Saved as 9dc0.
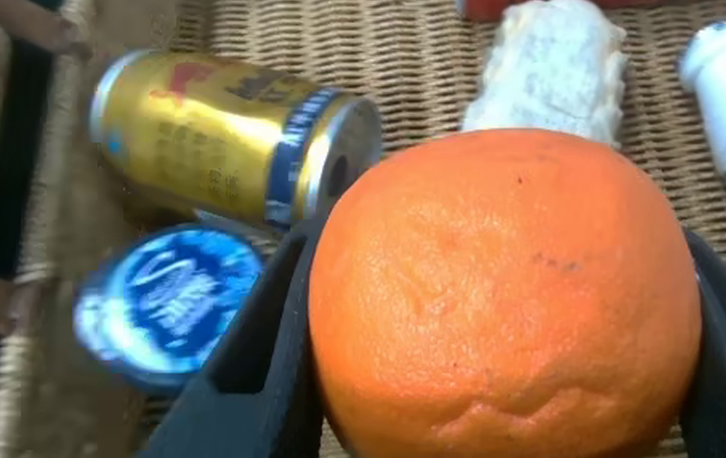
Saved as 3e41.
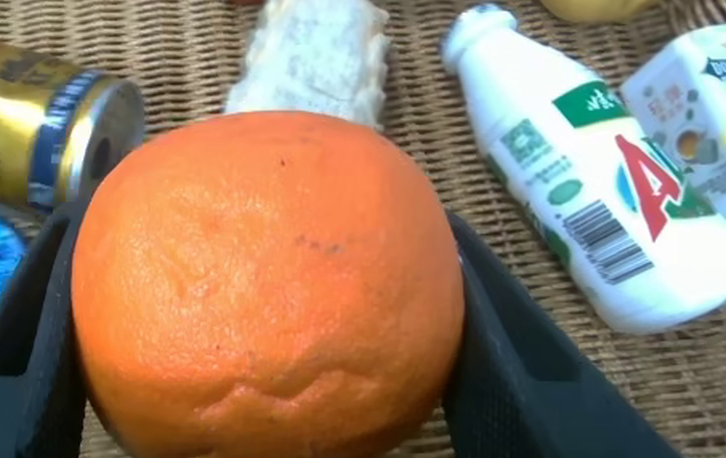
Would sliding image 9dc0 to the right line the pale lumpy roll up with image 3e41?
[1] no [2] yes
[1]

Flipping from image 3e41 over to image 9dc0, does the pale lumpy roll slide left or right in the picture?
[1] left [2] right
[2]

